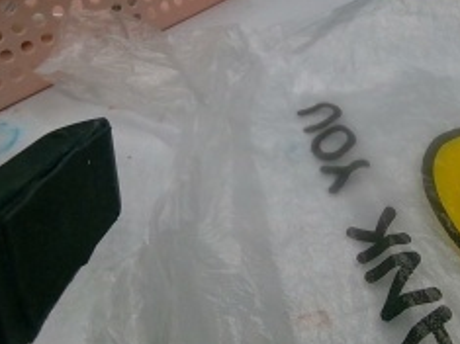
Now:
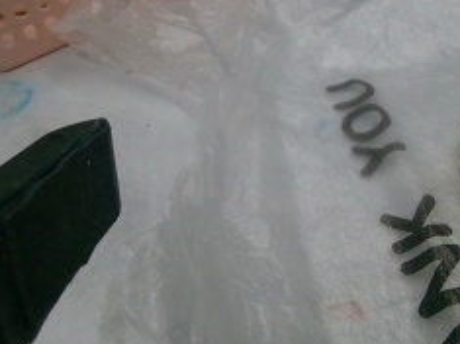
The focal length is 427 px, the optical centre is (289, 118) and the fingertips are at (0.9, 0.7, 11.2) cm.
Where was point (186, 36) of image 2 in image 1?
[163, 71]
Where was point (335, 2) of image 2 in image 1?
[304, 31]
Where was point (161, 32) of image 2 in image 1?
[139, 68]
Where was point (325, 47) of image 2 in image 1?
[296, 74]
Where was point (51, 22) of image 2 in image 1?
[36, 65]
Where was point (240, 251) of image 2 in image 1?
[214, 269]
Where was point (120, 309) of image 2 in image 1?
[103, 331]
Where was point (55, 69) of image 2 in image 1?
[40, 109]
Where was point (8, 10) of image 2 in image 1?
out of view
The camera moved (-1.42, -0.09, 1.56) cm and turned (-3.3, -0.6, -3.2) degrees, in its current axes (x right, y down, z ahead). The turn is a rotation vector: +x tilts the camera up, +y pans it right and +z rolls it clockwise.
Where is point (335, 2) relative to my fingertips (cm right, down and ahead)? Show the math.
In image 1: (304, 31)
Lens distortion: small
Corrected for the turn = (304, 31) rotated by (3.3, 0.6, 3.2) degrees = (314, 6)
Disparity in x = 314 − 335 = -21 px
Pixels from centre = 314 − 289 = 25 px
Depth = (focal length × move right − pixels from centre × move ahead) / disparity = (427 × (-1.42) − 25 × 1.56) / (-21) = (-606.34 − 39) / (-21) = -645.34 / (-21) = 30.7 cm
Right of the camera = (x − centre x) × depth / focal length = (335 − 289) × 30.7 / 427 = 3.3 cm
Down from the camera = (y − centre y) × depth / focal length = (2 − 118) × 30.7 / 427 = -8.3 cm
Offset = (right, down, depth) − fingertips = (3.3, -8.3, 30.7) − (0.9, 0.7, 11.2) = (2.4, -9.0, 19.5) cm
Between the fingers? no
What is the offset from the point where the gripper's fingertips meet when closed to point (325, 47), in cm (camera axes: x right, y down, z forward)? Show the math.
In image 1: (296, 74)
Lens distortion: small
Corrected for the turn = (296, 74) rotated by (3.3, 0.6, 3.2) degrees = (304, 50)
Disparity in x = 304 − 325 = -21 px
Pixels from centre = 304 − 289 = 15 px
Depth = (focal length × move right − pixels from centre × move ahead) / disparity = (427 × (-1.42) − 15 × 1.56) / (-21) = (-606.34 − 23.4) / (-21) = -629.74 / (-21) = 30.0 cm
Right of the camera = (x − centre x) × depth / focal length = (325 − 289) × 30.0 / 427 = 2.5 cm
Down from the camera = (y − centre y) × depth / focal length = (47 − 118) × 30.0 / 427 = -5.0 cm
Offset = (right, down, depth) − fingertips = (2.5, -5.0, 30.0) − (0.9, 0.7, 11.2) = (1.6, -5.7, 18.8) cm
Between the fingers? no
